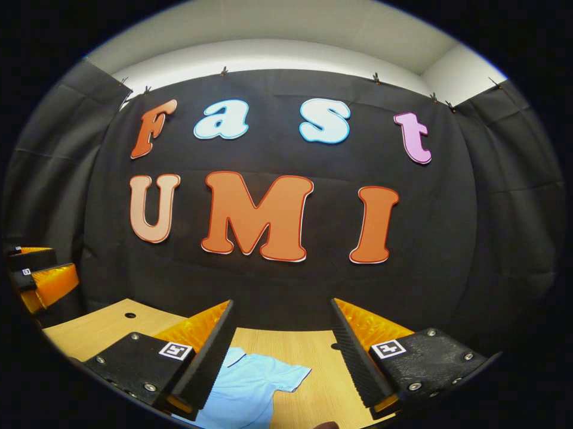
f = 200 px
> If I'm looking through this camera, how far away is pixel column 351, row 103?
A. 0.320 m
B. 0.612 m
B.
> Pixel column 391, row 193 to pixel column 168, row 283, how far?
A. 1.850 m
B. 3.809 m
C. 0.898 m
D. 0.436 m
C.
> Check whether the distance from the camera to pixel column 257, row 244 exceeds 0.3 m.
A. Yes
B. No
A.
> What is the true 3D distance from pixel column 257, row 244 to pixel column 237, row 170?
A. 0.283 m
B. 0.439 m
A.
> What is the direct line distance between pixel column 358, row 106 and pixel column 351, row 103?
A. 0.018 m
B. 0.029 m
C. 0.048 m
B.
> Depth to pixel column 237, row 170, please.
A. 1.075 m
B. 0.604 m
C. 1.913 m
B.
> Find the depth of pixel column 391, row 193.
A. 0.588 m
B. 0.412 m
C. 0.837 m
A.
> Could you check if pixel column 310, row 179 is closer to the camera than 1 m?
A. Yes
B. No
A.
